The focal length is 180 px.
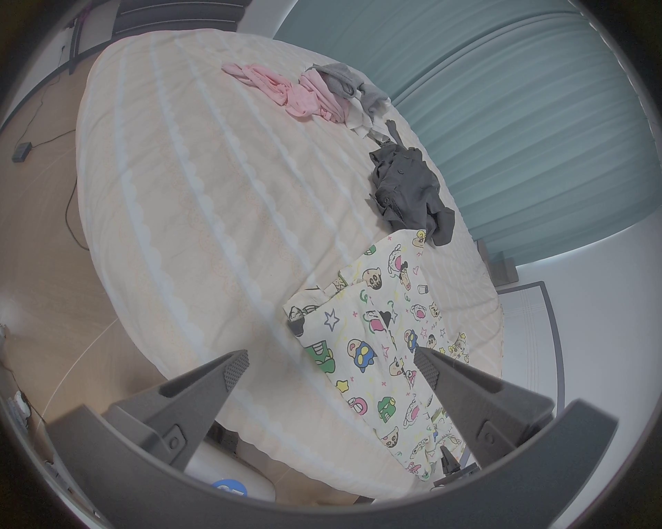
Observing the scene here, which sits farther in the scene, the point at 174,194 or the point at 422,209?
the point at 422,209

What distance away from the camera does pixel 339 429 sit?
19.1cm

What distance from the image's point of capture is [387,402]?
0.244 metres

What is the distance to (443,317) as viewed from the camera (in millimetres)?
429

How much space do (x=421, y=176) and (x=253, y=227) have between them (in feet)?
1.210

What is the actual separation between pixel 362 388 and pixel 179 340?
0.237 metres

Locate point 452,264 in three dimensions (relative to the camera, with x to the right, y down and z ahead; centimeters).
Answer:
(46.9, 0.0, 60.5)

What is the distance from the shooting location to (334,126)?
1.261ft

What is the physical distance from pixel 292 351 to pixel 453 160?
1.615 meters

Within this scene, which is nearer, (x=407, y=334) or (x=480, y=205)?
(x=407, y=334)

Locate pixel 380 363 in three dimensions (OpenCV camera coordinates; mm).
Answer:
(80, 155, 254)

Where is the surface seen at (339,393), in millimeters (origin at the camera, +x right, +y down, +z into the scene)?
(13, 172, 207)

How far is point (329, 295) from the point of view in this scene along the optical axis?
24.2cm

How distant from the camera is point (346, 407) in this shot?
20.7cm

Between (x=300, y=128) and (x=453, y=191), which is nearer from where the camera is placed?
(x=300, y=128)

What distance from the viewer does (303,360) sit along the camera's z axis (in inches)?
7.66

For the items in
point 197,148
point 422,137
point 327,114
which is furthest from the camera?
point 422,137

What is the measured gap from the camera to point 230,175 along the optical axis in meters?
0.201

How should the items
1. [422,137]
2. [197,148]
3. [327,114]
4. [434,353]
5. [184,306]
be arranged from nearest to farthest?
1. [434,353]
2. [184,306]
3. [197,148]
4. [327,114]
5. [422,137]

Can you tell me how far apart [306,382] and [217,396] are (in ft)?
0.496

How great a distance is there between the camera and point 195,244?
0.160 m

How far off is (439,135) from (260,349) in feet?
5.397

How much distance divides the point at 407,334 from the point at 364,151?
0.465 m
